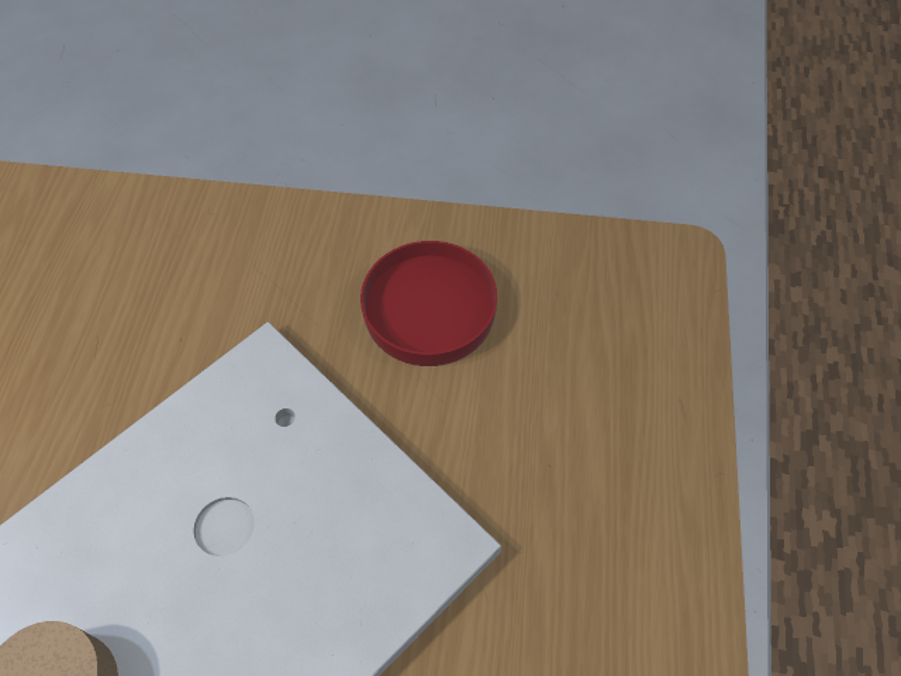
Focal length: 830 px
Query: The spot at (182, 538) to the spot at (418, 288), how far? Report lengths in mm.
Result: 164
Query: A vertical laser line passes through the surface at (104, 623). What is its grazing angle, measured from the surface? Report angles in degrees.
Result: 90
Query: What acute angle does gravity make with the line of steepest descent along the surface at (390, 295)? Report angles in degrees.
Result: 90
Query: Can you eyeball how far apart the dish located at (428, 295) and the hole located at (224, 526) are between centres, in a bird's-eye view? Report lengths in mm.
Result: 144
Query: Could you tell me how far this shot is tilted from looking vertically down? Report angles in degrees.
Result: 31
